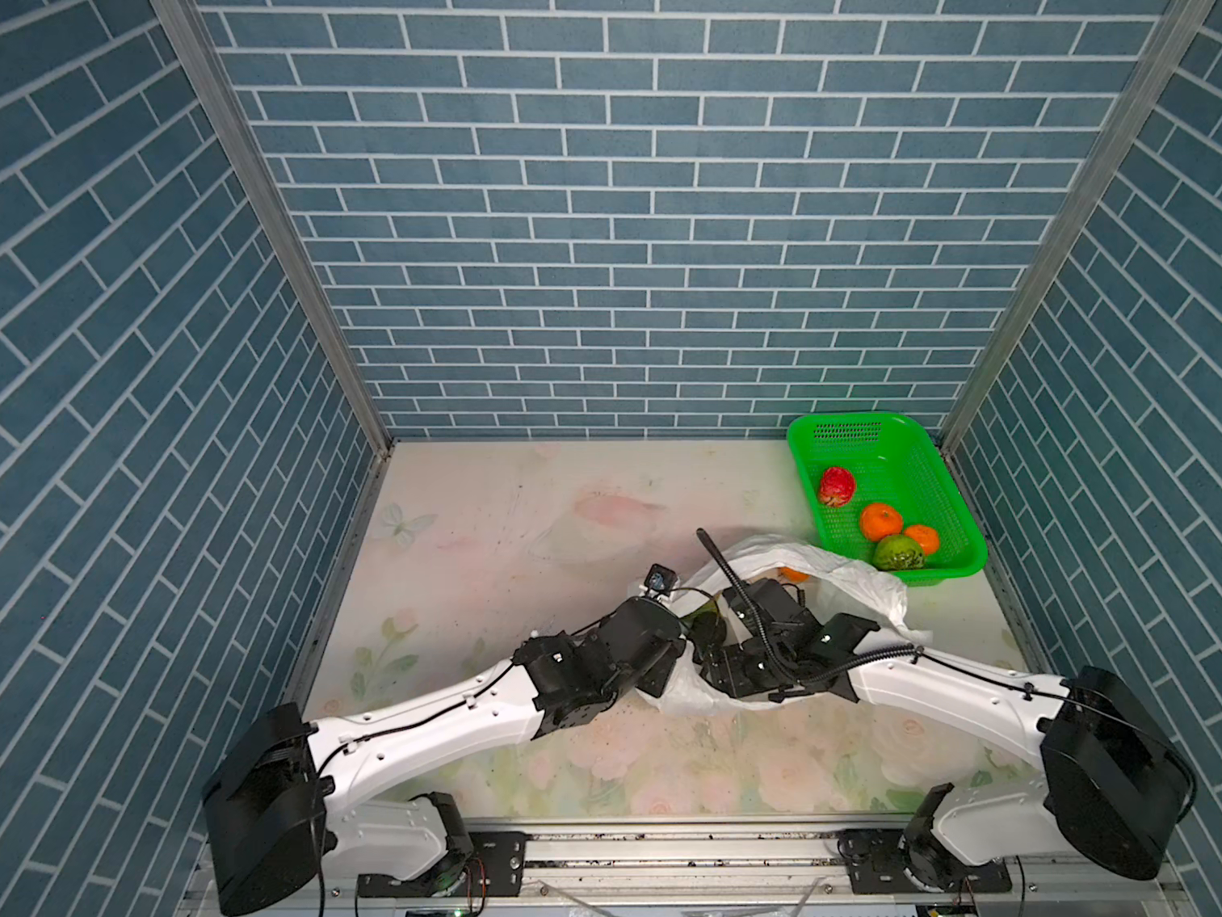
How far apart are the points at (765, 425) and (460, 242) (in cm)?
68.2
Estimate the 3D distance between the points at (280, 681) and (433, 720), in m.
0.617
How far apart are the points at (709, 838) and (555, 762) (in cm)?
23.1
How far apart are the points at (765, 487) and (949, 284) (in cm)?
47.5
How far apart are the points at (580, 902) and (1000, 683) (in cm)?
55.7
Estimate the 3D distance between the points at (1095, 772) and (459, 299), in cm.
102.3
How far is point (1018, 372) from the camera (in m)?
1.072
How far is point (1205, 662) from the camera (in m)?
0.705
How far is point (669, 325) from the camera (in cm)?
105.9
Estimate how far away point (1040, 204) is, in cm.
90.9
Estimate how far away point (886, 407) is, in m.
1.218
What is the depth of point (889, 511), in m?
1.058
